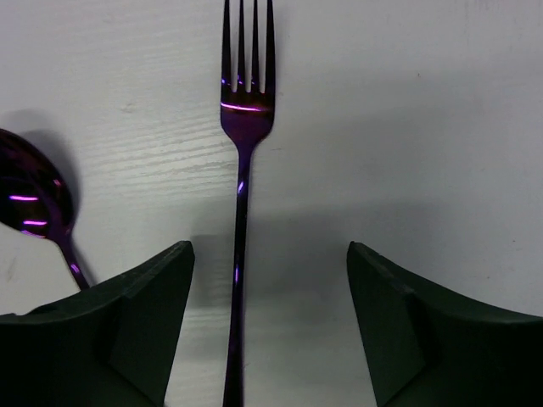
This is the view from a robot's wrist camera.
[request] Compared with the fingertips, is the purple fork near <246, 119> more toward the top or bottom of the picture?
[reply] top
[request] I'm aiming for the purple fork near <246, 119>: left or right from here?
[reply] left
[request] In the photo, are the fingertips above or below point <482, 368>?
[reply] above
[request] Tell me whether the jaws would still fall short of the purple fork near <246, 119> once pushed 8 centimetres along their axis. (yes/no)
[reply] no
